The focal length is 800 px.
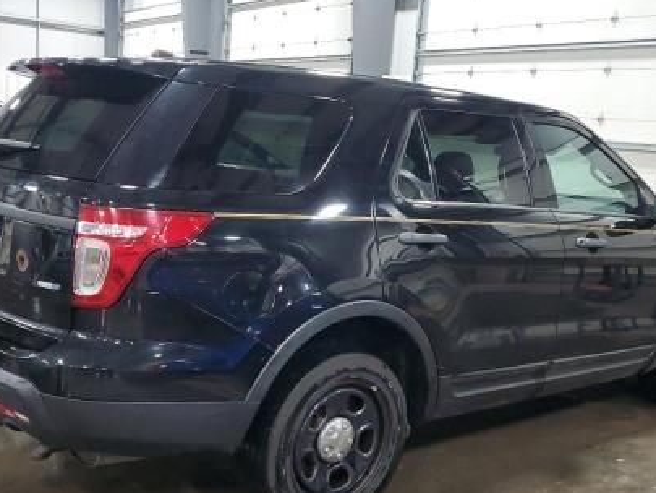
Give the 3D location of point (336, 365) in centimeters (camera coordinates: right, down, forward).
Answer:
(3, 44, 292)

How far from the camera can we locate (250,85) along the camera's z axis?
286 centimetres

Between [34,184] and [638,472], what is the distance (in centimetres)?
304

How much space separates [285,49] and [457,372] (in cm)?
1193

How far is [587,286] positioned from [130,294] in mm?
2300

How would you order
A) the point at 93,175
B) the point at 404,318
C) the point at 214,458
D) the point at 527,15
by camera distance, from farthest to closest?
the point at 527,15 > the point at 214,458 > the point at 404,318 > the point at 93,175

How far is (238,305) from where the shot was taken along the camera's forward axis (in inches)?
103

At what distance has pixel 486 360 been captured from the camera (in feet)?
11.3

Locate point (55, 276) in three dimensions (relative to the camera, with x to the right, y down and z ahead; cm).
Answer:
(-86, 10, 251)

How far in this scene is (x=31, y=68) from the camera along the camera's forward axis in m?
3.20

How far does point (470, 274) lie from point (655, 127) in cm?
658

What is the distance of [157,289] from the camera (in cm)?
247

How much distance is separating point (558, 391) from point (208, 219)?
2.19 metres

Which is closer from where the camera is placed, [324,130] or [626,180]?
[324,130]

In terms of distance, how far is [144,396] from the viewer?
249cm

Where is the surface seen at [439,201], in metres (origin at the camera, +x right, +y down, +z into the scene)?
(0.45, -0.18, 3.23)

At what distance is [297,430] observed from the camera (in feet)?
9.35

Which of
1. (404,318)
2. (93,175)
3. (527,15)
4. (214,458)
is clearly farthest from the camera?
(527,15)

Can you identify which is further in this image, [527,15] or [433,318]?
[527,15]

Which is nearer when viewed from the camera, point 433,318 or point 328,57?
point 433,318

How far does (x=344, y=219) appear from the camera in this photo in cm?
287

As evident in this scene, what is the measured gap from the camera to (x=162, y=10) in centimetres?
1883

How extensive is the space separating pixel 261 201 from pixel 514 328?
4.67ft
